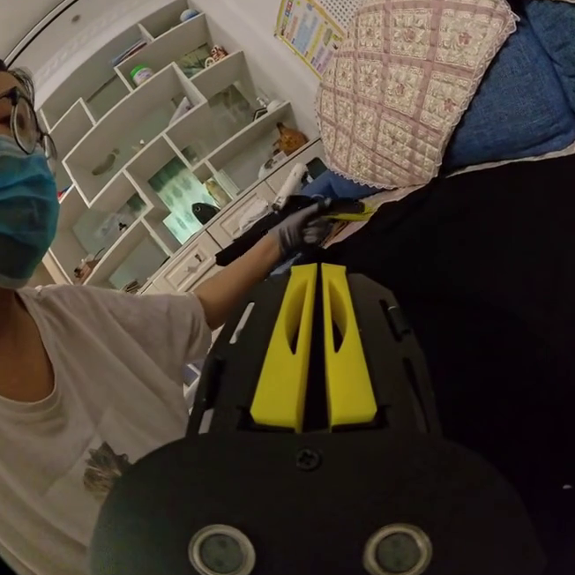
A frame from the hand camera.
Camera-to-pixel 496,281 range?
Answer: Roughly 0.21 m from the viewpoint.
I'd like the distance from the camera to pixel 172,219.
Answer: Somewhere near 2.12 m.
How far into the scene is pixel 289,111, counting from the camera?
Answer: Somewhere near 1.67 m.
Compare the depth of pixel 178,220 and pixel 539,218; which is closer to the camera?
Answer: Closer: pixel 539,218
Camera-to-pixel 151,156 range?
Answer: Depth: 1.63 m.
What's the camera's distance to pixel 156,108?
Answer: Roughly 1.75 m.
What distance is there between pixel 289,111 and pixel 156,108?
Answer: approx 1.26 m
